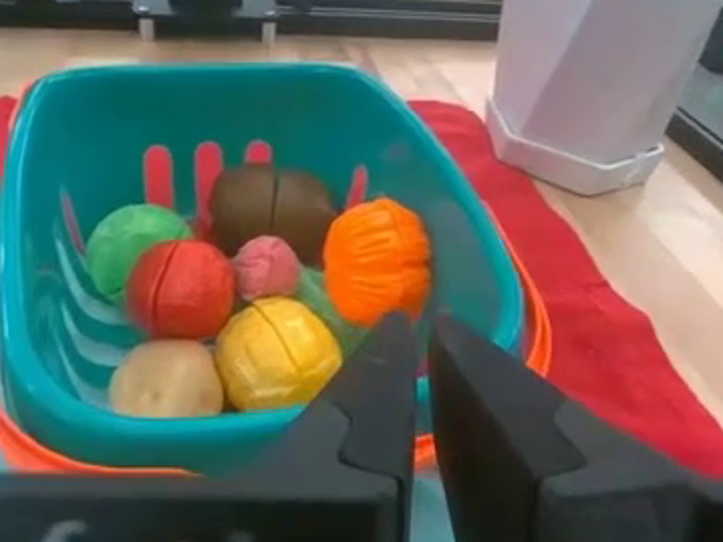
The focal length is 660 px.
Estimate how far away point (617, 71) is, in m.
0.401
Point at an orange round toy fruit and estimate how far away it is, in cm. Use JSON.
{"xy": [182, 275], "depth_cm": 25.7}
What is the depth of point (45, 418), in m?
0.159
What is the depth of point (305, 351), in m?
0.251
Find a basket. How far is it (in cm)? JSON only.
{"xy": [131, 133], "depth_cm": 32.9}
